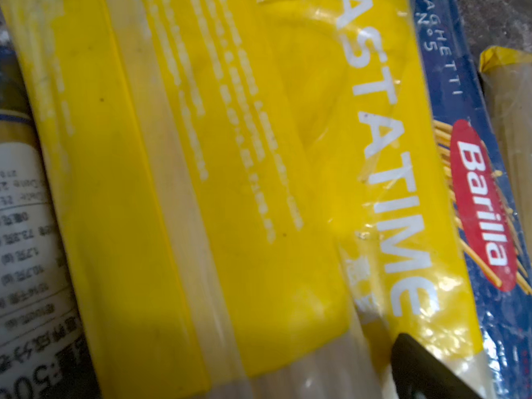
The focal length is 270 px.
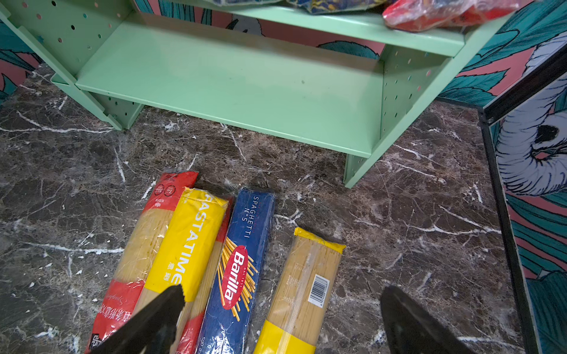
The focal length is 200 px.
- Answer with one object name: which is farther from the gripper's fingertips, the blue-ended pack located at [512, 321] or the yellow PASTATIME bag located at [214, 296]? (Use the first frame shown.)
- the blue-ended pack
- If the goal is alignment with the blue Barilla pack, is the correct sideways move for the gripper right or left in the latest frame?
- left
